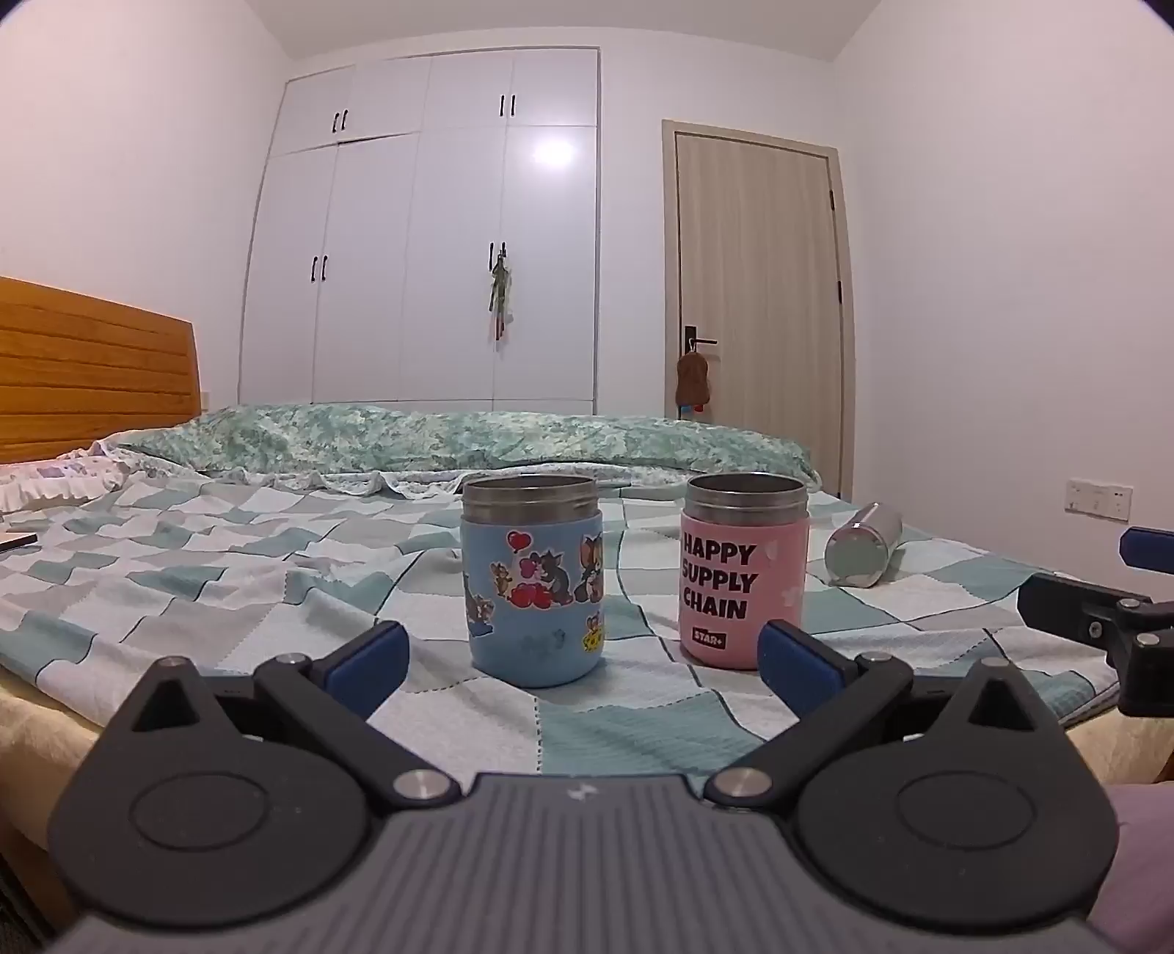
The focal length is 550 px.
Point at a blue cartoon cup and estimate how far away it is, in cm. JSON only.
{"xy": [533, 580], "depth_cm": 27.6}
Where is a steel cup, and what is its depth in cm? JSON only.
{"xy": [864, 544], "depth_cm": 46.0}
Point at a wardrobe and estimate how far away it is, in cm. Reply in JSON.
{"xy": [426, 243], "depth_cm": 217.1}
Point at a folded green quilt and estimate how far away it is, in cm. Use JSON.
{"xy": [470, 437], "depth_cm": 116.7}
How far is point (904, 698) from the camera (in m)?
0.081
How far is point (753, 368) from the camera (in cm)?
228.5
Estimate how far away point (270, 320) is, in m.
2.180
